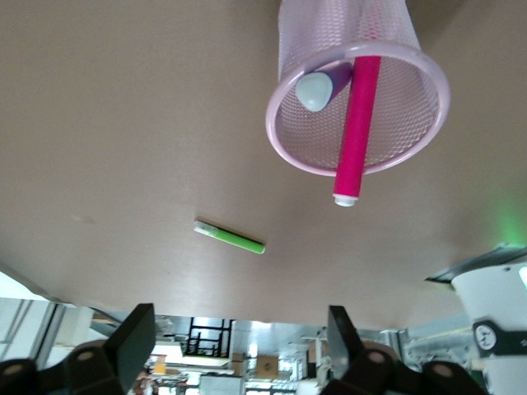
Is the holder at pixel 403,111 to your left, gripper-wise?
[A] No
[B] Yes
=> A
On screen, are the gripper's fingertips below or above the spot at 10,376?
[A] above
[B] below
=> A
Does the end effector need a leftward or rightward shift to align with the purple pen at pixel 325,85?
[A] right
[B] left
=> A
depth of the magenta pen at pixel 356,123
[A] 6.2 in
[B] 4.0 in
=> A
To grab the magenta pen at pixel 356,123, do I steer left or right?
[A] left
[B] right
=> B
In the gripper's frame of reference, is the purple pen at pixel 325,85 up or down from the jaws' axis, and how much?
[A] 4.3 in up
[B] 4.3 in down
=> A
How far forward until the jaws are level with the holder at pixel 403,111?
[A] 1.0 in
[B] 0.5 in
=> A
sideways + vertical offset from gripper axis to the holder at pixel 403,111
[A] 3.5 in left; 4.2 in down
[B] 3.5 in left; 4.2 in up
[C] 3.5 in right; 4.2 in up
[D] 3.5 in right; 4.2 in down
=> C
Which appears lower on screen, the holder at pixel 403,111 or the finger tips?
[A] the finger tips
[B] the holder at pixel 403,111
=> A
